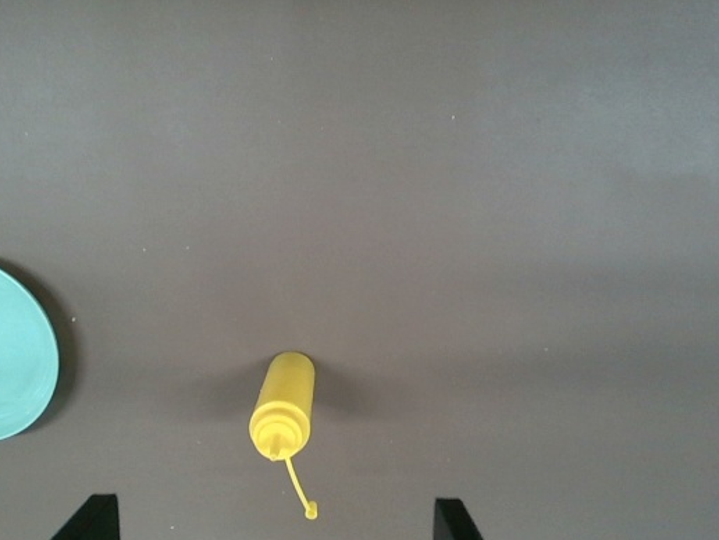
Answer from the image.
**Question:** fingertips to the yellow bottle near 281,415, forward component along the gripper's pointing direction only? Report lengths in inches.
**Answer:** 9.6in

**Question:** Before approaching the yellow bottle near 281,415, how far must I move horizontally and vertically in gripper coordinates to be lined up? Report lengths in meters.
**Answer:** left 0.014m, then down 0.046m

